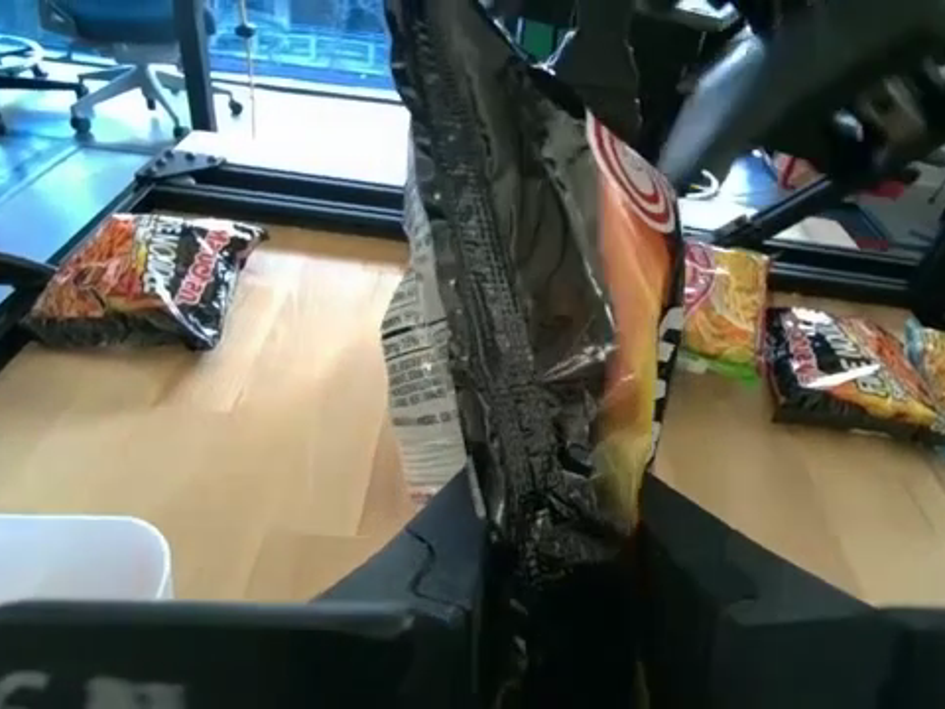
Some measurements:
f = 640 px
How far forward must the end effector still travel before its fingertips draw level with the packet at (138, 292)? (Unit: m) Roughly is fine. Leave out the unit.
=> 0.31
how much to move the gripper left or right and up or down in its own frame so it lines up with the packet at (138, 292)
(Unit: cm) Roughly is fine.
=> 24 to the left and 4 down
